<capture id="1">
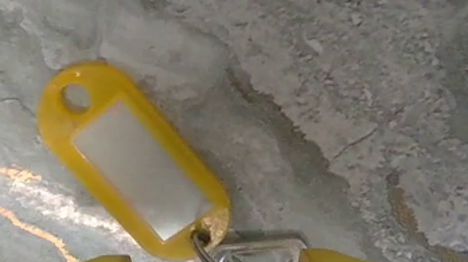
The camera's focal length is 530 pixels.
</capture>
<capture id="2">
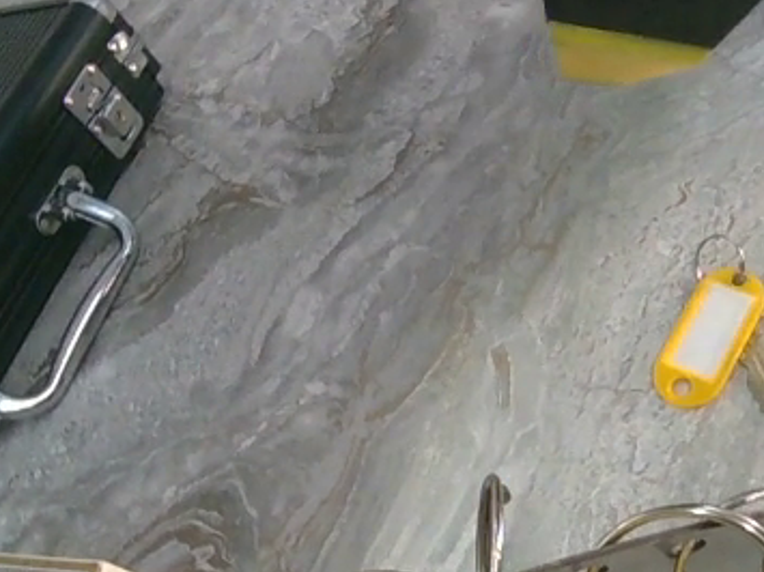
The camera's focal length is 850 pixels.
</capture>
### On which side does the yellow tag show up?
right

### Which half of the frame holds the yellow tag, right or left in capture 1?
left

